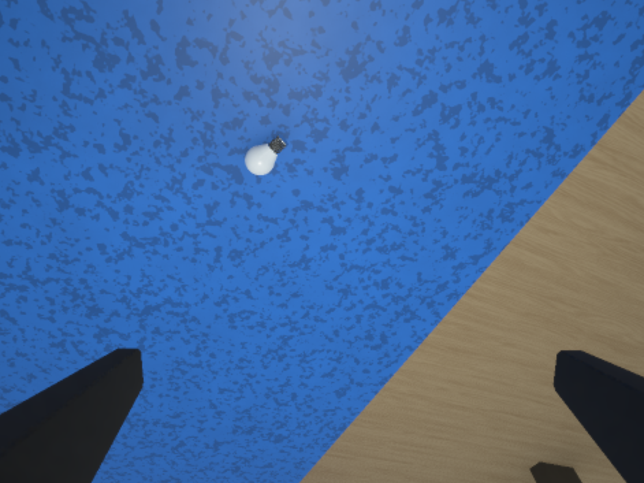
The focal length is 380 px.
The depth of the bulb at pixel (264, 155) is 0.30m.
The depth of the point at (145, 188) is 0.33m.
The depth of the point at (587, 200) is 1.54m.
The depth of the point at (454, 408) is 2.36m.
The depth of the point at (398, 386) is 2.17m.
